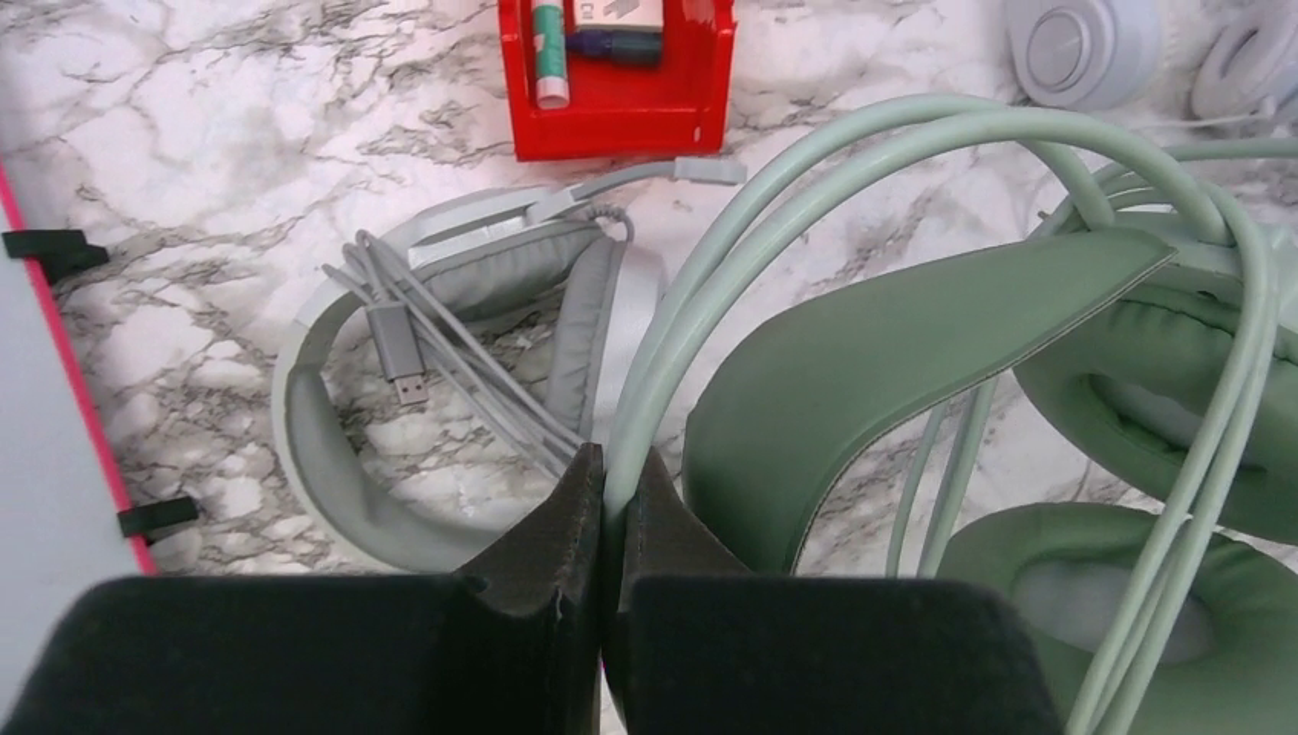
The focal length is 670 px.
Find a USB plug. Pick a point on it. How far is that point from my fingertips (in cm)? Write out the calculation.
Where the fingertips would meet: pixel (622, 459), depth ≈ 14.9 cm
USB plug: pixel (384, 314), depth ≈ 29.0 cm
Ahead = object depth − fingertip depth = 29.0 − 14.9 = 14.1 cm
Right of the fingertips ≈ -11.1 cm
Down from the fingertips ≈ -4.5 cm
Straight-line distance = √(ahead² + right² + down²) = √(14.1² + (-11.1)² + (-4.5)²) = 18.5 cm
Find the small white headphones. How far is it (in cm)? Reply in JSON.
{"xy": [1096, 46], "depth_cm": 39.4}
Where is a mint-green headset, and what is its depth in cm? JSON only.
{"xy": [1133, 310], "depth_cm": 16.6}
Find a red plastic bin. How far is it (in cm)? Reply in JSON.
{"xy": [637, 114], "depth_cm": 36.9}
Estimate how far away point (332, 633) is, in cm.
3.2
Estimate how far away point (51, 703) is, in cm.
3.0
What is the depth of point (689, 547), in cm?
8.7
